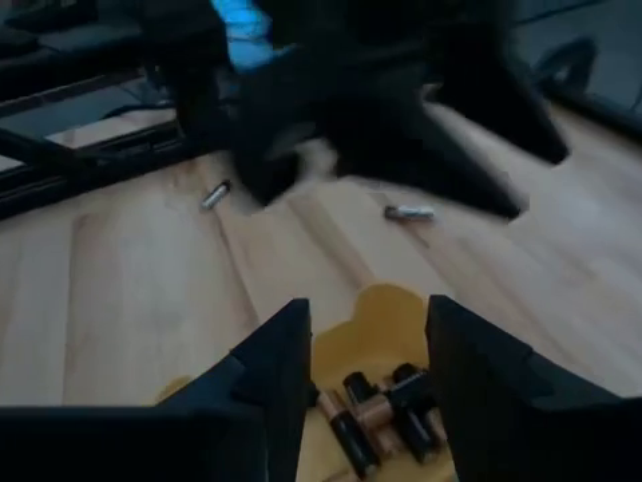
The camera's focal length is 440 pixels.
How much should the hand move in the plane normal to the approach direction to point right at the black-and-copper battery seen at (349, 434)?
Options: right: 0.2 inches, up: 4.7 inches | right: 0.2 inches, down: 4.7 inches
right: 0.2 inches, down: 4.7 inches
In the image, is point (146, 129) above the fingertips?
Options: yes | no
yes
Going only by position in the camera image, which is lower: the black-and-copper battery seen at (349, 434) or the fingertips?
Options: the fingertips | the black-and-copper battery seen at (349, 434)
the black-and-copper battery seen at (349, 434)
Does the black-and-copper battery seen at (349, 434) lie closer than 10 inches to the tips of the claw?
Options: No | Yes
Yes
